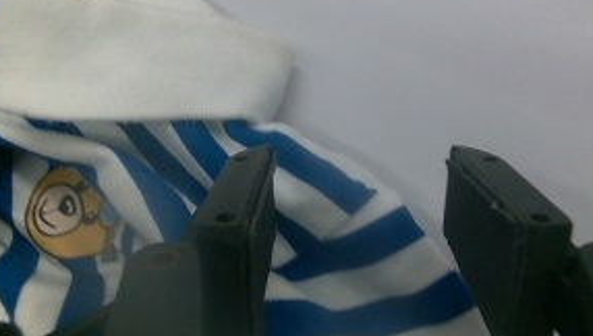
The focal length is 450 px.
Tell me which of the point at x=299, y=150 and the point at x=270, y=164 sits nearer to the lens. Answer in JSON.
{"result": "point at x=270, y=164"}
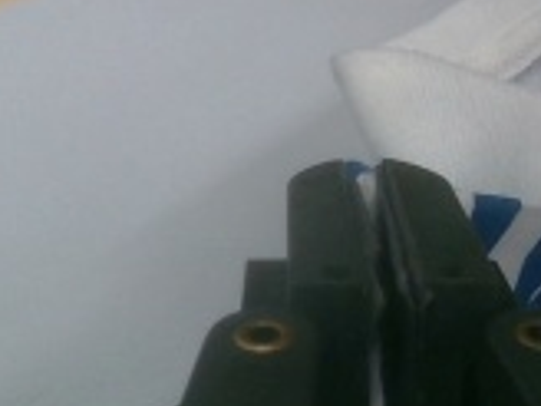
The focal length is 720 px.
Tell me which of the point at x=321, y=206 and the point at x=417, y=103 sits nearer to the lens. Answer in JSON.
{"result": "point at x=321, y=206"}
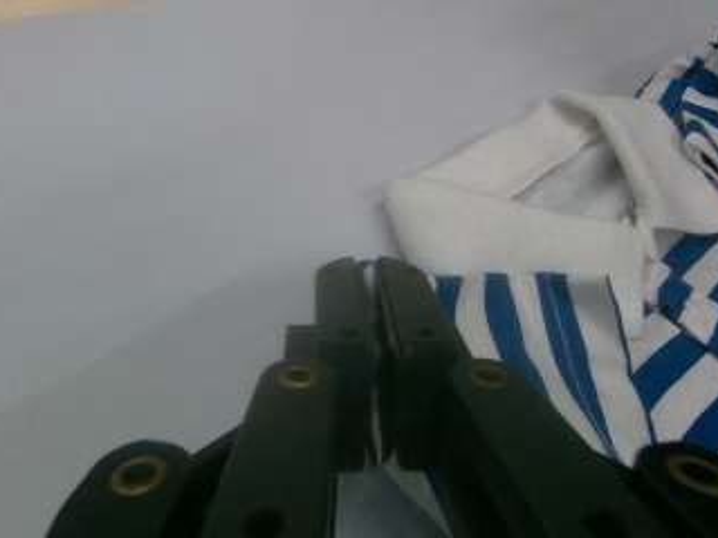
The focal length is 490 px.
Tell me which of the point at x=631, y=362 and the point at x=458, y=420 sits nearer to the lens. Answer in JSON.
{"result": "point at x=458, y=420"}
